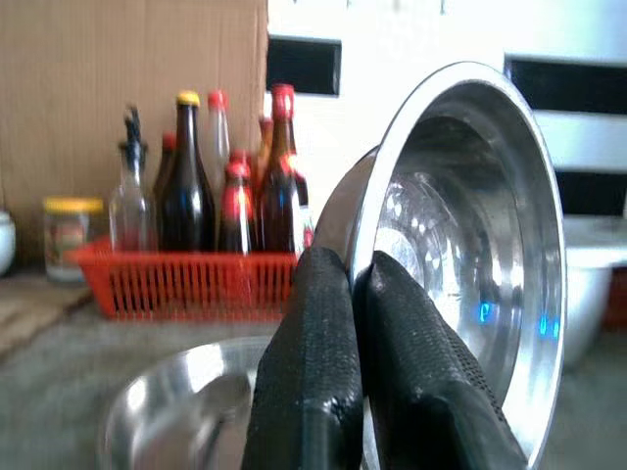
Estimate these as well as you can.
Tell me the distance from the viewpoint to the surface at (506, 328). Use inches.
approximately 8.0 inches
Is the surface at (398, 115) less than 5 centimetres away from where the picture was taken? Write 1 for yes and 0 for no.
0
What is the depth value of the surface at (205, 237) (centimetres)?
approximately 49.2 centimetres
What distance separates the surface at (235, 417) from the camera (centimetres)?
approximately 27.5 centimetres
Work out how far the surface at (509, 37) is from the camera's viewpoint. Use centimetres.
approximately 69.9 centimetres
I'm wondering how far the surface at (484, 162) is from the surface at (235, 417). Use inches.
approximately 9.0 inches
